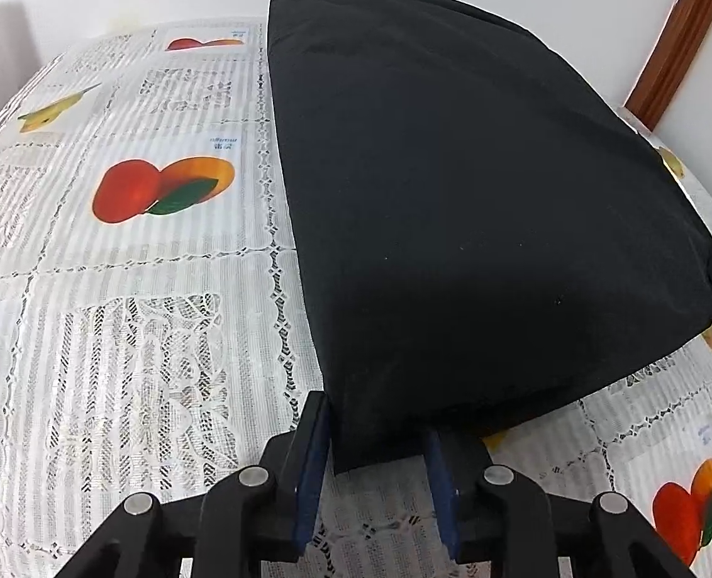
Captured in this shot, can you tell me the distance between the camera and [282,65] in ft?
0.660

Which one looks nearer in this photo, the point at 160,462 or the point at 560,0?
the point at 160,462

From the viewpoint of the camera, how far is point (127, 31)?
341 mm

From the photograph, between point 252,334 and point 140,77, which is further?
point 140,77

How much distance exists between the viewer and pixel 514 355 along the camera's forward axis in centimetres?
11.1

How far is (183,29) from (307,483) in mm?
476

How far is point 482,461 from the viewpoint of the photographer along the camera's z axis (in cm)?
8.1

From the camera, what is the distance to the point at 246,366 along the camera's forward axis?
133 millimetres

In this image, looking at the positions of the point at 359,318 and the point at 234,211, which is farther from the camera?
the point at 234,211

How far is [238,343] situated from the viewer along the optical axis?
0.452 feet

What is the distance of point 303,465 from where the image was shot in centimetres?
8.2

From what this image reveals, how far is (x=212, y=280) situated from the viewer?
0.499 ft

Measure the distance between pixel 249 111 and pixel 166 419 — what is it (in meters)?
0.212

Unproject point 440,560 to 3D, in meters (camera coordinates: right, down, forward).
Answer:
(0.026, 0.087, 0.099)

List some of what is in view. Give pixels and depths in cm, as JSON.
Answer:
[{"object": "tablecloth", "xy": [127, 309], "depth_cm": 13.7}, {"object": "black garment", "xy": [461, 195], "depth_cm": 13.9}]

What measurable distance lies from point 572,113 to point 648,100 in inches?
21.35

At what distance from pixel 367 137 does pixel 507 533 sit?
0.481ft

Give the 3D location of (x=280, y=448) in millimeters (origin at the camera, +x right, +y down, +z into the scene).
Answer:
(-19, 39, 89)
